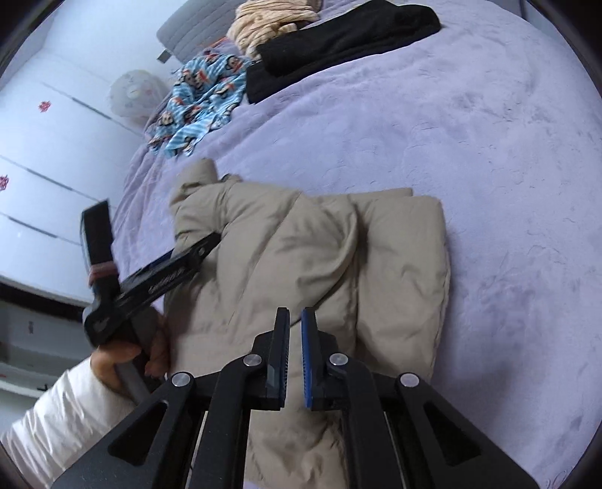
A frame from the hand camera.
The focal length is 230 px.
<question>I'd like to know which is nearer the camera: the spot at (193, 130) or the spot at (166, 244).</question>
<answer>The spot at (166, 244)</answer>
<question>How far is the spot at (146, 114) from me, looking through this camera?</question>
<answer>1362 millimeters</answer>
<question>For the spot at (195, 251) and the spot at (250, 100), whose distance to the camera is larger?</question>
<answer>The spot at (250, 100)</answer>
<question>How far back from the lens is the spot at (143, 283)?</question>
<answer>143 millimeters</answer>
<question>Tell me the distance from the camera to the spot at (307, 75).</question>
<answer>317 millimeters</answer>
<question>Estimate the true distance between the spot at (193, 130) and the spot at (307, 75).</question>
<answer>280 millimeters</answer>
